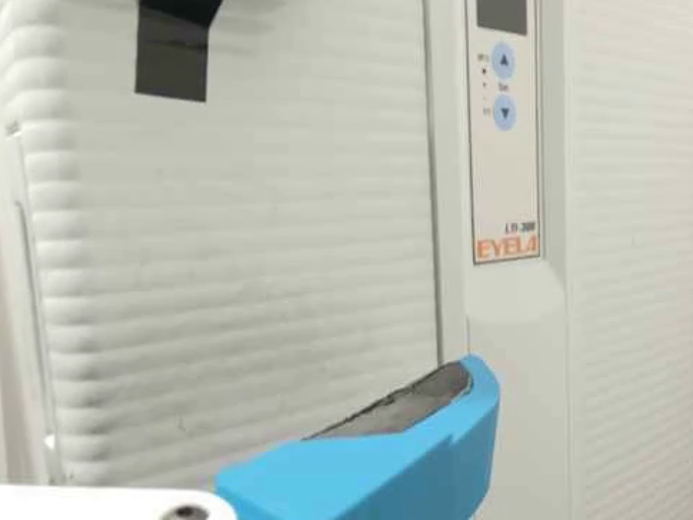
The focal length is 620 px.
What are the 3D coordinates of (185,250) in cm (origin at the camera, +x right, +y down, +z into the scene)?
(-4.4, -0.2, 17.4)

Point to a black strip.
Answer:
(173, 72)

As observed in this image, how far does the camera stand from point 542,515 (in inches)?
10.61

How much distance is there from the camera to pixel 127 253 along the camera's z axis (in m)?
0.166

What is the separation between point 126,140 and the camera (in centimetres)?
16.6

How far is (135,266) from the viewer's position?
167mm

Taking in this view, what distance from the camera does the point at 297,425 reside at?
0.633ft

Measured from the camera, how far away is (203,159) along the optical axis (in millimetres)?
176

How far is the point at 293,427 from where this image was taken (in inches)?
7.57

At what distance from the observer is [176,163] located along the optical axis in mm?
172

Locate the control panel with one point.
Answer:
[507,162]
